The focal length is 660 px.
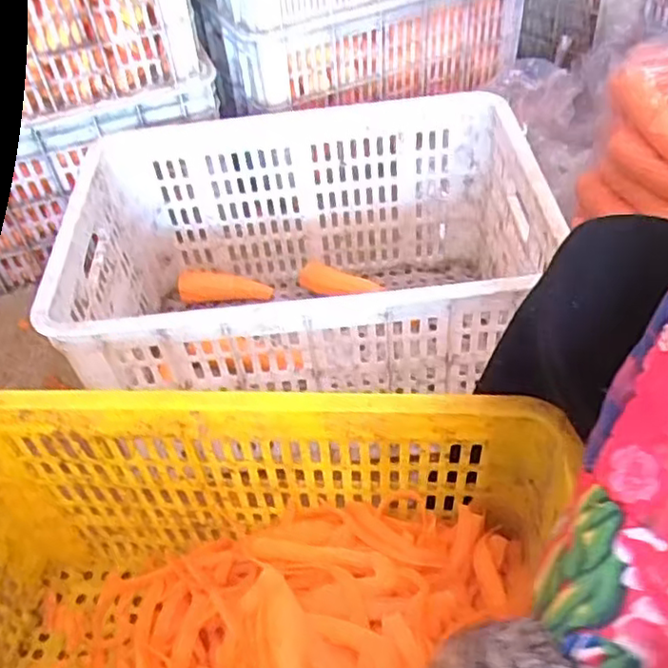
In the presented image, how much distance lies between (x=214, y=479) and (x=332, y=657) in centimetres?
18.2

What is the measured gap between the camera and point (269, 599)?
556 mm

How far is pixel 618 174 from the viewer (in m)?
0.901

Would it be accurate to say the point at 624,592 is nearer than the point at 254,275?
Yes

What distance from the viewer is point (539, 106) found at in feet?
3.749

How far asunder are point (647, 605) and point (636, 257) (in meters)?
0.228

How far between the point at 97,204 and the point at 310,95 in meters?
0.421

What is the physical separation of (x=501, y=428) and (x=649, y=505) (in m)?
0.235

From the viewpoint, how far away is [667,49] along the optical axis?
848 millimetres

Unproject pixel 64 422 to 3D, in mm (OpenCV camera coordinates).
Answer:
(-218, 71, 536)

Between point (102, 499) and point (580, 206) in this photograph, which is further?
point (580, 206)

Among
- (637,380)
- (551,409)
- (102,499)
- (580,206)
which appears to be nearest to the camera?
(637,380)

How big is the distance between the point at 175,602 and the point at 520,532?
0.342 m

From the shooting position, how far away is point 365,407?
50.9cm

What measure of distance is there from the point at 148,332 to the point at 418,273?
0.504 meters

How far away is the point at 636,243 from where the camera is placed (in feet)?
1.357

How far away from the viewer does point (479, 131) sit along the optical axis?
0.848 meters

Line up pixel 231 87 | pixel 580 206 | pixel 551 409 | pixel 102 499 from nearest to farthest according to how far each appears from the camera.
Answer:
pixel 551 409
pixel 102 499
pixel 580 206
pixel 231 87

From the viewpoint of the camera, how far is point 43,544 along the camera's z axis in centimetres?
69.6

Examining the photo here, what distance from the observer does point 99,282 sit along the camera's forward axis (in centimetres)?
76.4

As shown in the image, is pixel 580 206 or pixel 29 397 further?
pixel 580 206

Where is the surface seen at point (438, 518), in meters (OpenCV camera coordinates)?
(0.096, 0.170, 0.612)

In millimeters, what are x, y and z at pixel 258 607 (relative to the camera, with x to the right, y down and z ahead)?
(-63, 229, 556)
